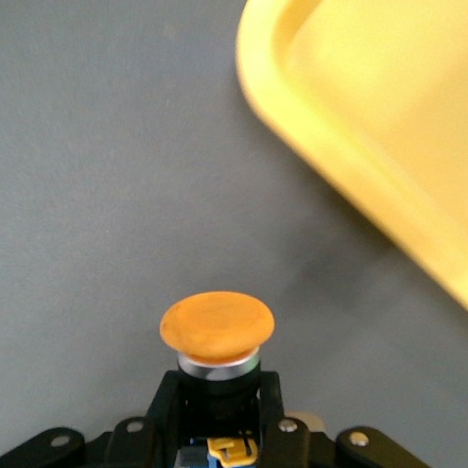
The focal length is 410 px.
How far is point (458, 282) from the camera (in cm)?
20.8
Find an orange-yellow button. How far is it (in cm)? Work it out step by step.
Location: (215, 324)
Opposite edges: (160, 327), (274, 327)
Size in the image = 274 - 160 = 114 px
Real size ~ 3.8 cm
Depth = focal length * real size / size in the image = 410 * 3.8 / 114 = 13.7 cm
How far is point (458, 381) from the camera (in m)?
0.27
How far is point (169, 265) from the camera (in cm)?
23.9
